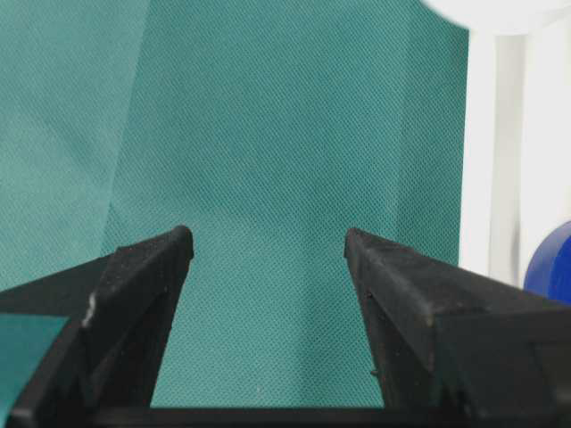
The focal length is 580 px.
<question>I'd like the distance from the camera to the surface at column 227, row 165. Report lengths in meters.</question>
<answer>About 0.237 meters.</answer>
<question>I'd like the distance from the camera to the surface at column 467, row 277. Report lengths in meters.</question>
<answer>About 0.108 meters.</answer>
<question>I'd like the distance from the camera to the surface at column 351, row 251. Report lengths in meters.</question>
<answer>About 0.153 meters.</answer>
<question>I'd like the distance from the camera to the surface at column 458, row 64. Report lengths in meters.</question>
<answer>About 0.253 meters.</answer>
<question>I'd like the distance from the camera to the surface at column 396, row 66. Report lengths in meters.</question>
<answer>About 0.251 meters.</answer>
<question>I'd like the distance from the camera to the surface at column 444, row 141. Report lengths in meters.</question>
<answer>About 0.247 meters.</answer>
